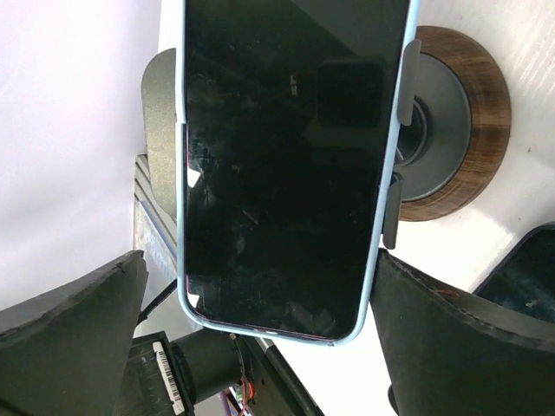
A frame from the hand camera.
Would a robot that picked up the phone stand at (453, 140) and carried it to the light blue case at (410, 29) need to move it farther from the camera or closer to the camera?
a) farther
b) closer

b) closer

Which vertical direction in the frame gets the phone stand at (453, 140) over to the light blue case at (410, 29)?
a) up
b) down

a) up

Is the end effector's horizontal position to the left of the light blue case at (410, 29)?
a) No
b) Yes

b) Yes

